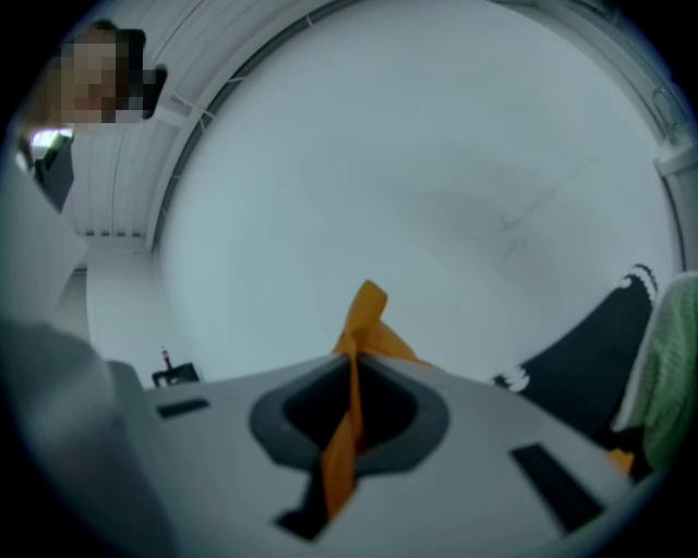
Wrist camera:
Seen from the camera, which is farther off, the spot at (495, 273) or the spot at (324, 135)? the spot at (324, 135)
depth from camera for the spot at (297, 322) 457 mm
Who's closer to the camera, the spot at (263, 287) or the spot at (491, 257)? the spot at (491, 257)
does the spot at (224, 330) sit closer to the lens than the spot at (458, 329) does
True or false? false
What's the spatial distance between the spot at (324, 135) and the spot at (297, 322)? 553 mm
